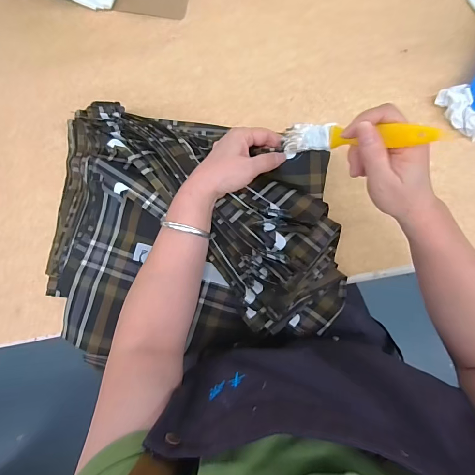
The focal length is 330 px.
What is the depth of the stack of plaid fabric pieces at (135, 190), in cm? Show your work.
Opposite edges: (47, 275), (346, 277)
Actual size parallel to the image plane ≈ 38.9 cm
Size in the image = √((346 - 47)² + (277 - 275)²) = 299 px
Distance from the camera = focal length × actual size / size in the image = 330 × 38.9 / 299 = 42.9 cm
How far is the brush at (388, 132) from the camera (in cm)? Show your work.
Opposite edges: (281, 144), (440, 128)
Actual size parallel to the image plane ≈ 15.7 cm
Size in the image = √((440 - 281)² + (144 - 128)²) = 160 px
Distance from the camera = focal length × actual size / size in the image = 330 × 15.7 / 160 = 32.4 cm
